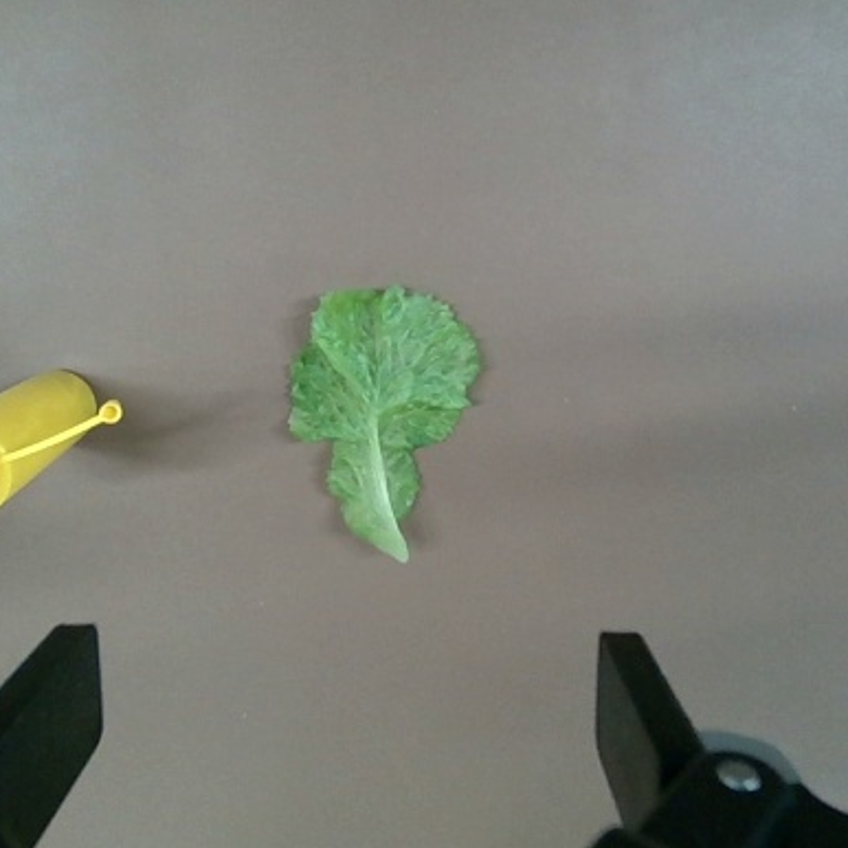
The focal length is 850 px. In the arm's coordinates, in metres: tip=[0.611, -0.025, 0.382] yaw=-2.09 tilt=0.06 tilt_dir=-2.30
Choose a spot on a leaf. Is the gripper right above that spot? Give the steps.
Leaf: pixel (385, 372)
Spot straight below the gripper: (355, 364)
Gap right in the image ≈ 0.019 m
Gap up in the image ≈ -0.007 m
Image right, in the arm's axes = (cos(yaw), sin(yaw)) = (cos(-2.09), sin(-2.09)) = (-0.496, -0.868)
Image up, in the arm's axes = (-sin(yaw), cos(yaw)) = (0.868, -0.496)
Move = gap right × image right + gap up × image up = 0.019 × (-0.496, -0.868) + (-0.007) × (0.868, -0.496) = (-0.015, -0.013) m
Goal = tip + move = (0.611, -0.025) + (-0.015, -0.013) = (0.596, -0.038) m
Distance to move = √((-0.015)² + (-0.013)²) = 0.01985 m
Lined up (within 0.02 m)? 0.01985 < 0.02, so yes
